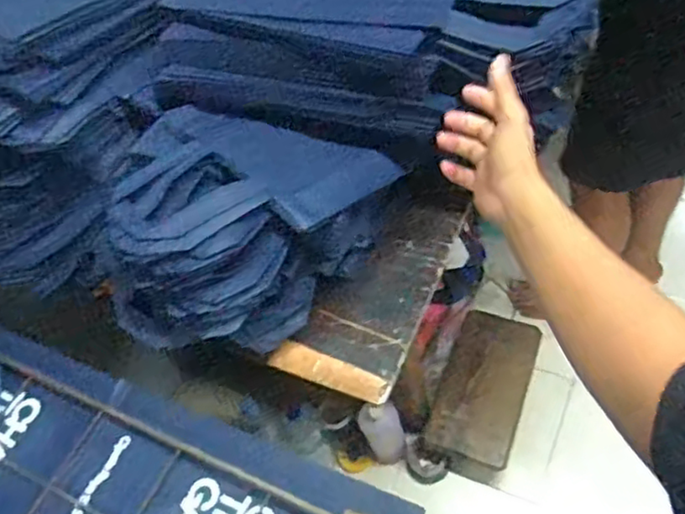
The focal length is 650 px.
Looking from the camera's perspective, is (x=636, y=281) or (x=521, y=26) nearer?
(x=636, y=281)

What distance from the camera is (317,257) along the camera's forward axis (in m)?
0.789

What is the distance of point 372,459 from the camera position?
1453mm

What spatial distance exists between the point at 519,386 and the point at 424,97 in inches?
31.20

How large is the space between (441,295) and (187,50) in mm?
729

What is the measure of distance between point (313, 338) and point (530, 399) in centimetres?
69.9

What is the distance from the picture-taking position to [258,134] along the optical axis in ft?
2.456

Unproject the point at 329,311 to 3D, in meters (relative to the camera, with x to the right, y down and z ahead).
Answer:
(-0.016, 0.069, 0.827)

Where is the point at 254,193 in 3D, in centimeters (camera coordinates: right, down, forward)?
(-9.4, -6.8, 70.0)

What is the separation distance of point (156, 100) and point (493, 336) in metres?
0.826

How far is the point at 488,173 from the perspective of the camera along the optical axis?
0.553 m

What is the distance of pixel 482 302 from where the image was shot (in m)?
1.330

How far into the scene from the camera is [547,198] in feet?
1.698

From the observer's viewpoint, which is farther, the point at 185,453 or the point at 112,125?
the point at 112,125

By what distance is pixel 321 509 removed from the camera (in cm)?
57.8

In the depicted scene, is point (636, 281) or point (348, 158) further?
point (348, 158)

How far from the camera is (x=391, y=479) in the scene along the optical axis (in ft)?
4.800

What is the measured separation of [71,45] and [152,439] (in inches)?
17.88

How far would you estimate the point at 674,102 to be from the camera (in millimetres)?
1133

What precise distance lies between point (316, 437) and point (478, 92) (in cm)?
90.0

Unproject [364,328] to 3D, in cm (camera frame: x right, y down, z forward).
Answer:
(2.8, 8.9, 81.0)

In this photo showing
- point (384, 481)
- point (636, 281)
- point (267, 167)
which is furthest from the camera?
point (384, 481)

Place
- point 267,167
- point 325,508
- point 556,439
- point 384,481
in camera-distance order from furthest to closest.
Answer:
point 384,481, point 556,439, point 267,167, point 325,508
